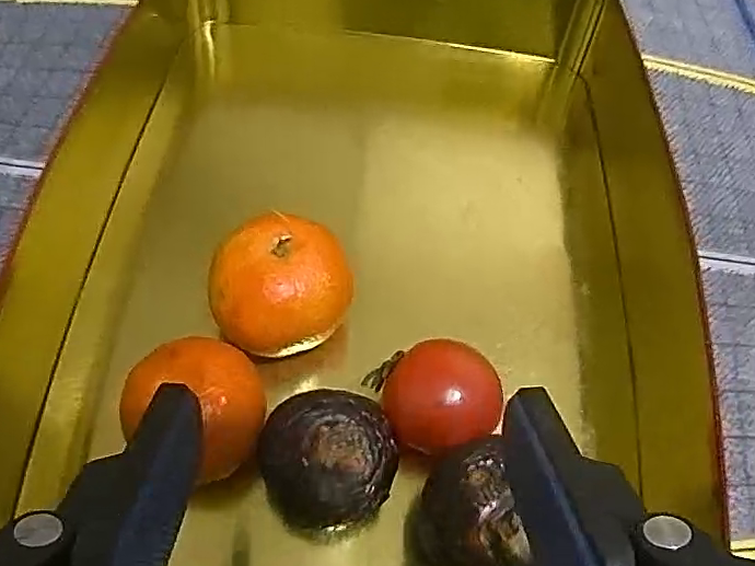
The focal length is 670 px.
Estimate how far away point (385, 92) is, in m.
0.262
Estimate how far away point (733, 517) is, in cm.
16.7
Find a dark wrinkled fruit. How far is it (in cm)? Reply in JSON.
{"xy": [330, 452], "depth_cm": 15.5}
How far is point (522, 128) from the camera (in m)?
0.256
